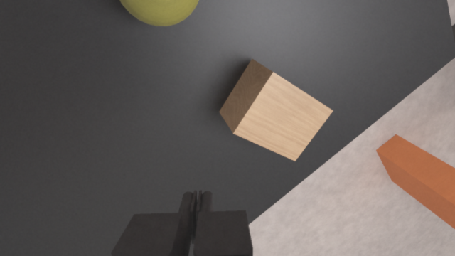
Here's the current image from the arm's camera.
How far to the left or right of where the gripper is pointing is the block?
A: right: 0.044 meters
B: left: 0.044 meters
A: right: 0.044 meters
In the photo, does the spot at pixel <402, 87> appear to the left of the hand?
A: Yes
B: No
B: No
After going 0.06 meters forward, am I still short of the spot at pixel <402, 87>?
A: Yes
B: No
A: Yes
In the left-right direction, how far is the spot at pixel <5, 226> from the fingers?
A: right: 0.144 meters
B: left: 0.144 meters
B: left: 0.144 meters
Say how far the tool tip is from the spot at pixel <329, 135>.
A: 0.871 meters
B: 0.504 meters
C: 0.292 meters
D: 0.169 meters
D: 0.169 meters
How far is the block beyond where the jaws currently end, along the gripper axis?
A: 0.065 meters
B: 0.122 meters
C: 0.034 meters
A: 0.065 meters
